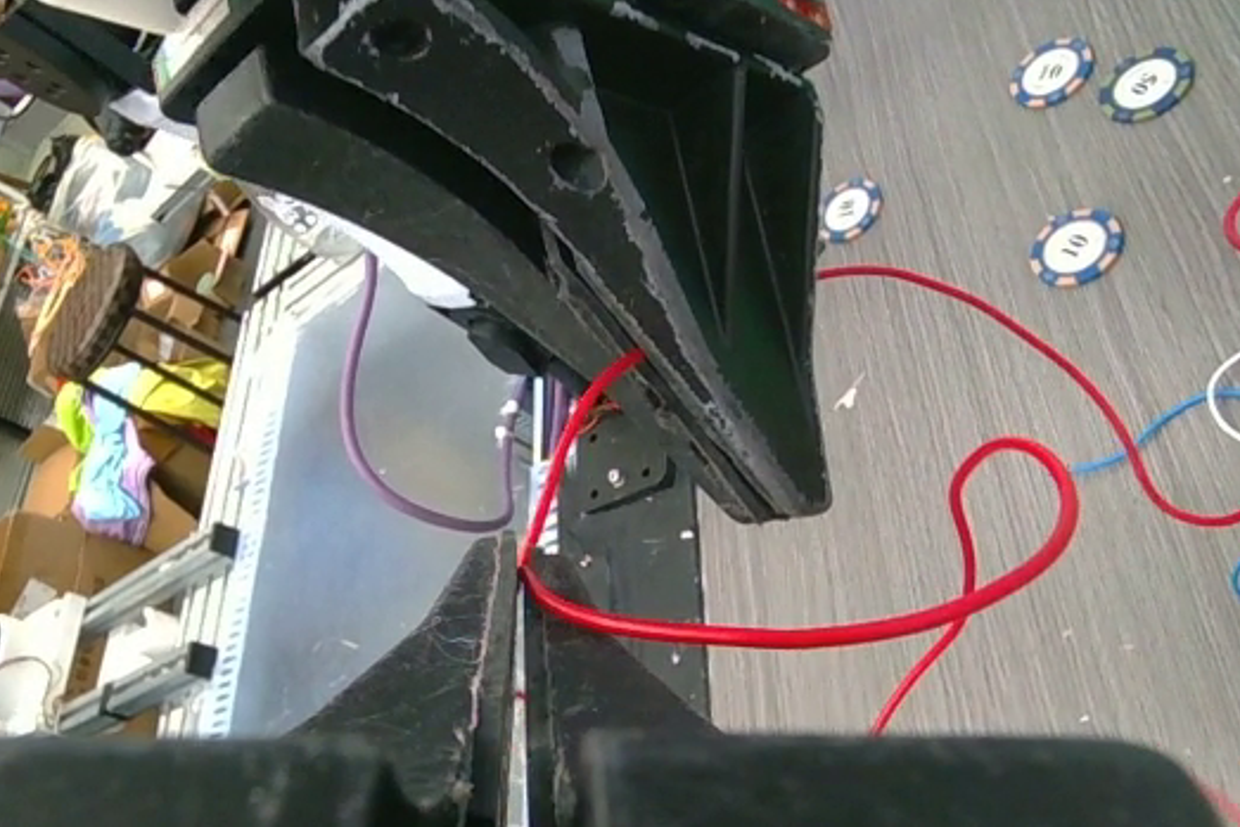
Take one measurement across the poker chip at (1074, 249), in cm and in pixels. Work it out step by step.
Real size ≈ 4.2 cm
Endpoints: (1043, 281), (1111, 213)
Size in pixels = √((1111 - 1043)² + (281 - 213)²) = 96 px
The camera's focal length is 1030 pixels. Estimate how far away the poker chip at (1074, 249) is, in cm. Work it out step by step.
Depth = focal length · real size / size in pixels = 1030 · 4.2 / 96 = 45.1 cm
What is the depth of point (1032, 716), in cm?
40.8
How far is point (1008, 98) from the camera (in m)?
0.537
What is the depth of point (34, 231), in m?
3.858
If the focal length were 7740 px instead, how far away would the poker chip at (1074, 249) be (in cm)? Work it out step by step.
Depth = focal length · real size / size in pixels = 7740 · 4.2 / 96 = 338.6 cm
